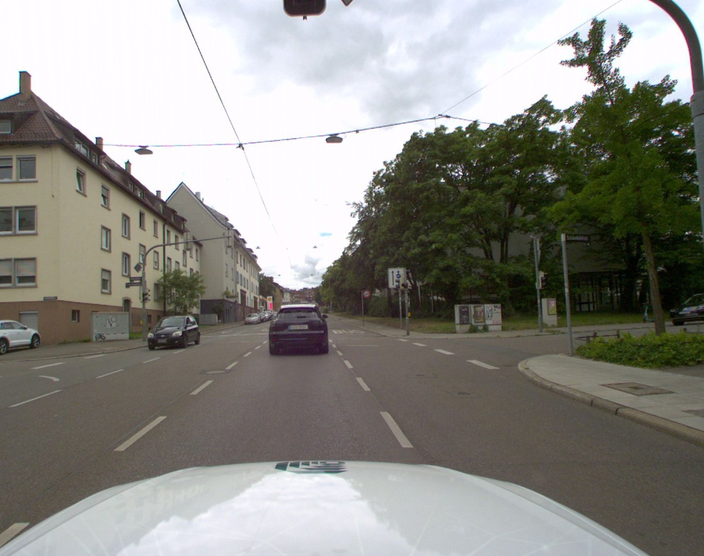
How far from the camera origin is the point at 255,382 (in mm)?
8348

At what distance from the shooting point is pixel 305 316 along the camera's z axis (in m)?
13.3

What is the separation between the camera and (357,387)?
7798 mm

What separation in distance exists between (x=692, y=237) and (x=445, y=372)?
3036 centimetres

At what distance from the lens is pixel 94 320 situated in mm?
22445

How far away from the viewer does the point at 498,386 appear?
7.97 metres

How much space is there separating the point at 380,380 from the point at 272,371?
111 inches

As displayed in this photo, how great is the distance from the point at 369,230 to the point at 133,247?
19580 mm

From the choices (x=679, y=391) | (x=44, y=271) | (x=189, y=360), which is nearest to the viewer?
(x=679, y=391)

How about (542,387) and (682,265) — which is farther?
(682,265)

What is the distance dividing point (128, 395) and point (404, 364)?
6.41 meters

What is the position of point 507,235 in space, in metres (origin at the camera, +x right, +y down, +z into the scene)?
(11.19, -3.00, 33.23)

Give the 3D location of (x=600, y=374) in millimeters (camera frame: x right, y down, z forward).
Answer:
(4409, 1744, 8218)

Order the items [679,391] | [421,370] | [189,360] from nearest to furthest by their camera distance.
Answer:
1. [679,391]
2. [421,370]
3. [189,360]

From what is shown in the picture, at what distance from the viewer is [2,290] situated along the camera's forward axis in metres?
21.2

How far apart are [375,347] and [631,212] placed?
27.6ft

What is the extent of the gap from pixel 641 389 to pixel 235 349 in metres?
13.1

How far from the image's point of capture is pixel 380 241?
1212 inches

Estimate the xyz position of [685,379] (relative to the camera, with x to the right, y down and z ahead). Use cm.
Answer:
(525, 162, 742)

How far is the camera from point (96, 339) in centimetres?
2219

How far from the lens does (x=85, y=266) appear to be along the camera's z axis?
24596mm

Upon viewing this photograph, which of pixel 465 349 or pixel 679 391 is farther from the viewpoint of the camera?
pixel 465 349

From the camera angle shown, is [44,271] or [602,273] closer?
[44,271]
